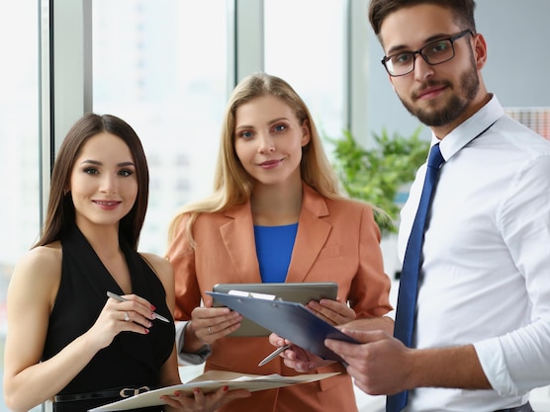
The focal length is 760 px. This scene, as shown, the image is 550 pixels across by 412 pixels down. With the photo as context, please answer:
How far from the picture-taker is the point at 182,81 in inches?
147

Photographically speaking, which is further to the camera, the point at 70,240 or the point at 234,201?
the point at 234,201

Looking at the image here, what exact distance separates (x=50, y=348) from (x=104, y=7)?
5.24 ft

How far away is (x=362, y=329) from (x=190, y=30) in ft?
6.87

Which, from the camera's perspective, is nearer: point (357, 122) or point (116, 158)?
point (116, 158)

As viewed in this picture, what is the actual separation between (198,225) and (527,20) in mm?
3902

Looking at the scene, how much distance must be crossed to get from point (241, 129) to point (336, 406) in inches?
37.5

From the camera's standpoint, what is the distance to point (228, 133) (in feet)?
8.31

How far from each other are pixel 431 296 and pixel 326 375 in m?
0.42

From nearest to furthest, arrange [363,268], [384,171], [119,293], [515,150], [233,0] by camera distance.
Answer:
1. [515,150]
2. [119,293]
3. [363,268]
4. [233,0]
5. [384,171]

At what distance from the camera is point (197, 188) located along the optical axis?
3892 mm

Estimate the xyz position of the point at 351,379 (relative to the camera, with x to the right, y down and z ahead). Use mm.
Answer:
(272, 617, 2697)

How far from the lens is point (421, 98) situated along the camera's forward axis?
1.84m

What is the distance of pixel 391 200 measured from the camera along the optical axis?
538 centimetres

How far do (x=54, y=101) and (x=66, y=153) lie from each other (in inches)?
25.3

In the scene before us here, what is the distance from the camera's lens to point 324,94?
5.77 m

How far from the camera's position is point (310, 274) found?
2.42m

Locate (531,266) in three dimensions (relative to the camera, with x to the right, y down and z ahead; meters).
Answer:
(0.54, 0.13, 1.61)

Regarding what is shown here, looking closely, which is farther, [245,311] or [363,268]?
[363,268]

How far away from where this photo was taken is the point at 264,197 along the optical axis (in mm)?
2576

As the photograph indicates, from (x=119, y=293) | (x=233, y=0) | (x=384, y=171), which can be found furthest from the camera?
(x=384, y=171)

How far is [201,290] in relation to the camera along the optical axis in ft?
8.20

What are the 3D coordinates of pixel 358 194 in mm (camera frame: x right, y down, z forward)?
(578, -82, 5258)
